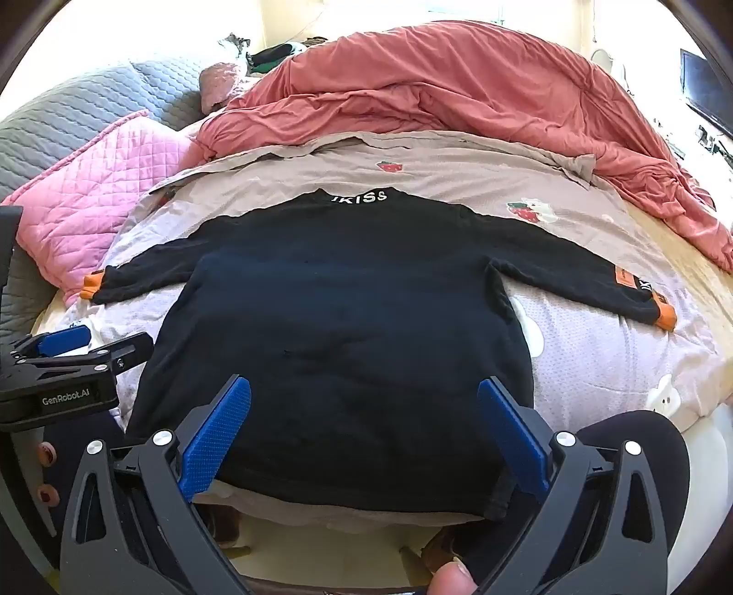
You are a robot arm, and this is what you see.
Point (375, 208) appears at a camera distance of 435mm.
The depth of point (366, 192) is 491mm.
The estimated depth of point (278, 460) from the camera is 210mm.
